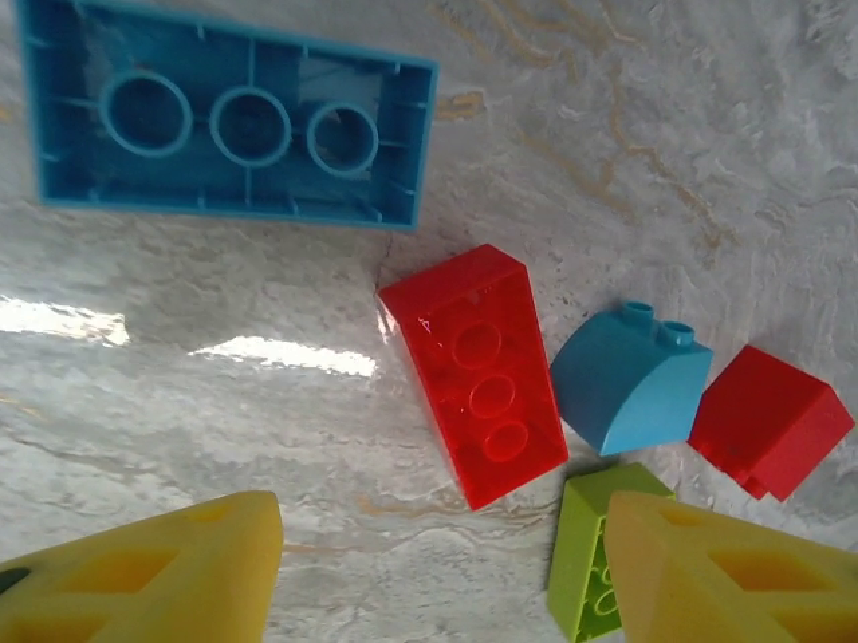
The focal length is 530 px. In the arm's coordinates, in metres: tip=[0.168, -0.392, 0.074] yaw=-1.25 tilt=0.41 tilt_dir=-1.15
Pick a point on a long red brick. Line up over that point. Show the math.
Long red brick: pixel (480, 375)
Where the gripper would land: (358, 376)
Gap right in the picture ≈ 0.025 m
Gap up in the picture ≈ 0.006 m
Picture right, in the arm's axes = (cos(yaw), sin(yaw)) = (cos(-1.25), sin(-1.25)) = (0.315, -0.949)
Picture up, in the arm's axes = (-sin(yaw), cos(yaw)) = (0.949, 0.315)
Move = gap right * picture right + gap up * picture up = 0.025 * (0.315, -0.949) + 0.006 * (0.949, 0.315) = (0.014, -0.022) m
New position = tip + move = (0.168, -0.392) + (0.014, -0.022) = (0.182, -0.414) m
Length of the move = sqrt(0.014^2 + (-0.022)^2) = 0.026 m
Lined up before the move (within 0.02 m)? 0.026 >= 0.02, so no
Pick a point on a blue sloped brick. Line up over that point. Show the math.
Blue sloped brick: pixel (628, 389)
Where the gripper would land: (358, 376)
Gap right in the picture ≈ 0.063 m
Gap up in the picture ≈ -0.002 m
Picture right, in the arm's axes = (cos(yaw), sin(yaw)) = (cos(-1.25), sin(-1.25)) = (0.315, -0.949)
Picture up, in the arm's axes = (-sin(yaw), cos(yaw)) = (0.949, 0.315)
Move = gap right * picture right + gap up * picture up = 0.063 * (0.315, -0.949) + (-0.002) * (0.949, 0.315) = (0.018, -0.060) m
New position = tip + move = (0.168, -0.392) + (0.018, -0.060) = (0.186, -0.452) m
Length of the move = sqrt(0.018^2 + (-0.060)^2) = 0.063 m
Lined up before the move (within 0.02 m)? 0.063 >= 0.02, so no
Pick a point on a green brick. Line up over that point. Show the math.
Green brick: pixel (589, 563)
Where the gripper would land: (358, 376)
Gap right in the picture ≈ 0.067 m
Gap up in the picture ≈ -0.075 m
Picture right, in the arm's axes = (cos(yaw), sin(yaw)) = (cos(-1.25), sin(-1.25)) = (0.315, -0.949)
Picture up, in the arm's axes = (-sin(yaw), cos(yaw)) = (0.949, 0.315)
Move = gap right * picture right + gap up * picture up = 0.067 * (0.315, -0.949) + (-0.075) * (0.949, 0.315) = (-0.050, -0.087) m
New position = tip + move = (0.168, -0.392) + (-0.050, -0.087) = (0.118, -0.479) m
Length of the move = sqrt((-0.050)^2 + (-0.087)^2) = 0.100 m
Lined up before the move (within 0.02 m)? 0.100 >= 0.02, so no
